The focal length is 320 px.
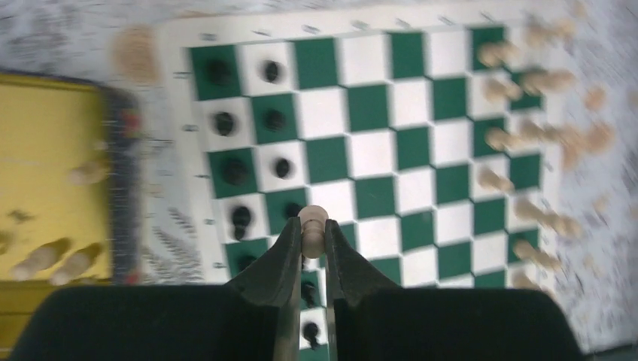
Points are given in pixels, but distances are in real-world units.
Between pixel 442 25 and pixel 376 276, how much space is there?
0.244m

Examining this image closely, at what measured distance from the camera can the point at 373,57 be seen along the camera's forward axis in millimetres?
251

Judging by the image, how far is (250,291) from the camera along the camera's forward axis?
6.9 cm

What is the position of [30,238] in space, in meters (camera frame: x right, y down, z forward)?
(-0.207, 0.038, 0.228)

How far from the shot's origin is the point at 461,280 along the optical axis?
308 millimetres

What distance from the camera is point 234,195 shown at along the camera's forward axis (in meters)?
0.252

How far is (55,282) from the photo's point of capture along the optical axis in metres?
0.217

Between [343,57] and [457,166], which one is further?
[457,166]

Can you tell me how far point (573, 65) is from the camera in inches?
11.28

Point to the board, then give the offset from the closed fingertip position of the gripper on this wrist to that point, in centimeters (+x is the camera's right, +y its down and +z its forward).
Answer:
(376,143), offset (4.8, -5.2, 11.5)

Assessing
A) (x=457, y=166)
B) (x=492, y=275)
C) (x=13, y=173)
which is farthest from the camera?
(x=492, y=275)

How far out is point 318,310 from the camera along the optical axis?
0.285 metres

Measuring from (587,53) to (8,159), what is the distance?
0.467m

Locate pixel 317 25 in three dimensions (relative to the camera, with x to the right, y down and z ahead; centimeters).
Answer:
(-0.2, -11.8, 23.8)

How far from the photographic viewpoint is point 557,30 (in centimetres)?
27.6

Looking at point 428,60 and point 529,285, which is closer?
point 428,60

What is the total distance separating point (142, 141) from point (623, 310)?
51.3cm

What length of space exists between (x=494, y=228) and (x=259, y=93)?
244 millimetres
